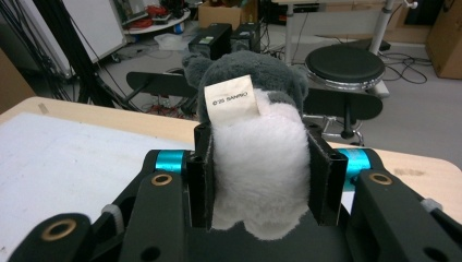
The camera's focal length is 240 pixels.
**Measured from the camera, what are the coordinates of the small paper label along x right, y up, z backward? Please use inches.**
(0.0, 0.5, -3.7)

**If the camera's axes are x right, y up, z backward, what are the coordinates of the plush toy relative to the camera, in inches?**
(0.4, -0.5, -3.4)

